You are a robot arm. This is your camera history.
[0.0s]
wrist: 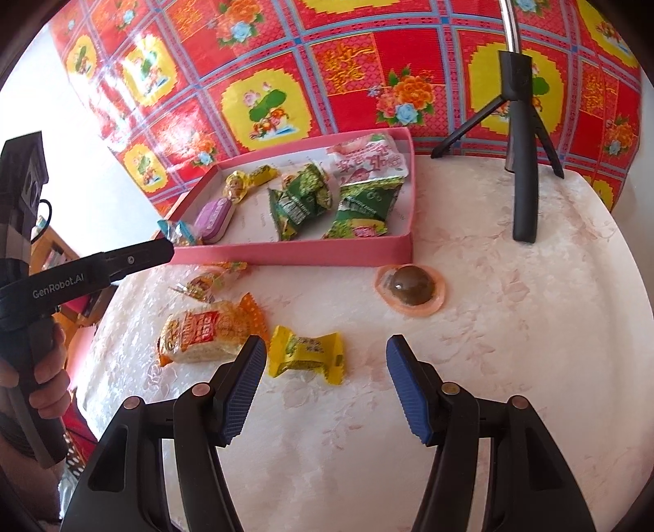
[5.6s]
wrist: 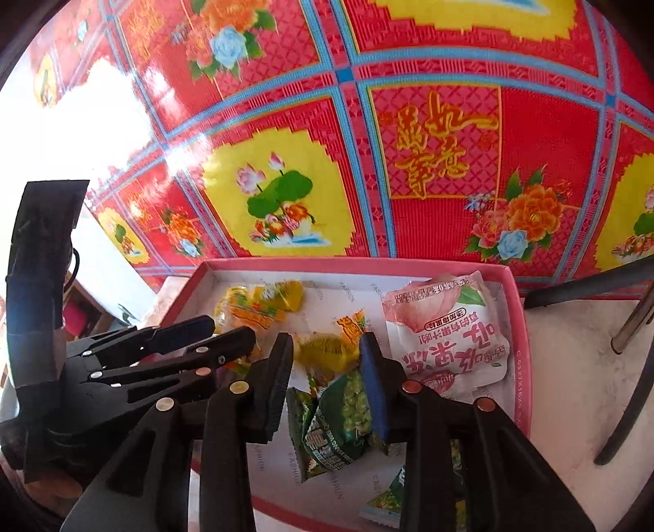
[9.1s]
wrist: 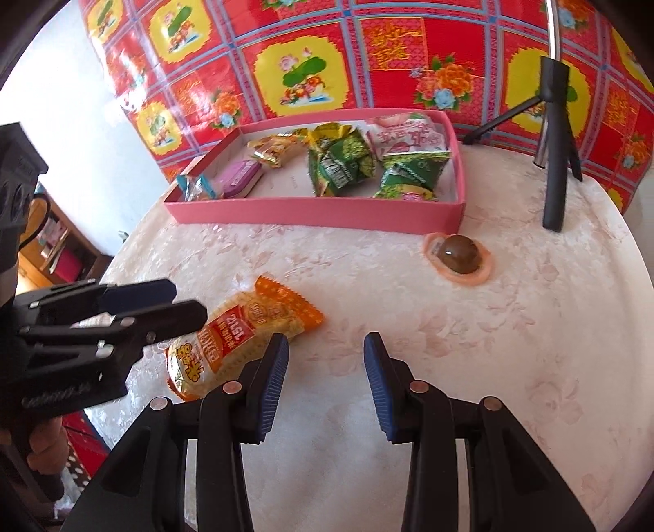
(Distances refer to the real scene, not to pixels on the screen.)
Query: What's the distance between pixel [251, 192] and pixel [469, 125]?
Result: 257 millimeters.
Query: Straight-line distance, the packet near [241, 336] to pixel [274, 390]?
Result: 49 millimeters.
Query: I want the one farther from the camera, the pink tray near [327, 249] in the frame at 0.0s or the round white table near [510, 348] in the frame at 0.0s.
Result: The pink tray.
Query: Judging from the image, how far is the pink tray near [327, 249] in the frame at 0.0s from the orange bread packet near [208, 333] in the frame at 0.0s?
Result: 101 millimeters.
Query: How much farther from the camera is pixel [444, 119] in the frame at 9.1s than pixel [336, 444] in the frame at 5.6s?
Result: 108 millimeters.
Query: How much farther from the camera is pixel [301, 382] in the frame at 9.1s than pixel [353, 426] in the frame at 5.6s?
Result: 21 millimeters.
